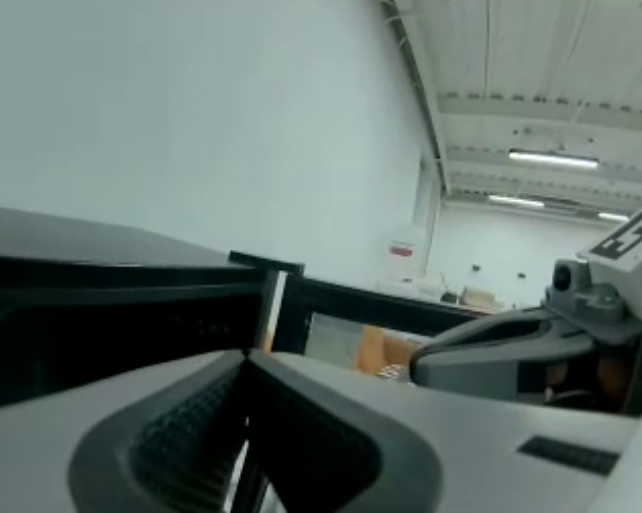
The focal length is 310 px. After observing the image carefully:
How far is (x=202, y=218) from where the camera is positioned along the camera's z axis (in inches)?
28.81

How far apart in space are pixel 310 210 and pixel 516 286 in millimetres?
5419

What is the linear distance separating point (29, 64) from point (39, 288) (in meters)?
0.427

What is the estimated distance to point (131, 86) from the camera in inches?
17.91

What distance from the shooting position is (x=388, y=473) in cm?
5.5

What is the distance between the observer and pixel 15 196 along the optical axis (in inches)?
12.60

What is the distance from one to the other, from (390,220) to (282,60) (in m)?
1.930

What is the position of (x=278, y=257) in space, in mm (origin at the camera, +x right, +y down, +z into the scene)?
(-153, 5, 1117)

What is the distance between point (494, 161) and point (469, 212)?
4.082 ft

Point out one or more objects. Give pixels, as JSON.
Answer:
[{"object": "fridge", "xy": [90, 318]}]

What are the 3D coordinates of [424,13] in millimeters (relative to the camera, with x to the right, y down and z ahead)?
(903, -1787, 1941)

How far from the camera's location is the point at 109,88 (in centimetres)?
41.4

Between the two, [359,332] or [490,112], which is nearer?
[359,332]

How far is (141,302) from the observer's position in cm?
23.2

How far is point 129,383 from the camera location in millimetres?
72

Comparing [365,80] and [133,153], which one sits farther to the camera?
[365,80]

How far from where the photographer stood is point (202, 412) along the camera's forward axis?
0.257ft

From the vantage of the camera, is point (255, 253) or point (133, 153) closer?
point (133, 153)
